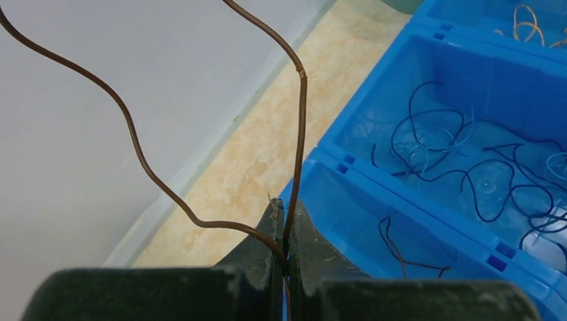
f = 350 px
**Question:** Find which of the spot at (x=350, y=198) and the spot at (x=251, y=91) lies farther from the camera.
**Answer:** the spot at (x=251, y=91)

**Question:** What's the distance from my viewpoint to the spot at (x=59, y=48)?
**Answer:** around 362 mm

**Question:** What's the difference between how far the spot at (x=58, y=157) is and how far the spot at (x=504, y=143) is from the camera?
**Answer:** around 62 mm

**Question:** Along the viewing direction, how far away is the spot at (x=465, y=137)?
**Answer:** around 370 mm

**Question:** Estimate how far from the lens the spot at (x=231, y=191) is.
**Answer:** around 491 mm

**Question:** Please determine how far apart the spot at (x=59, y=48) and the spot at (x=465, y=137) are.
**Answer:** around 444 mm

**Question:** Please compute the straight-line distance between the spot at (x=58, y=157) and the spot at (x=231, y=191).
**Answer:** around 216 mm

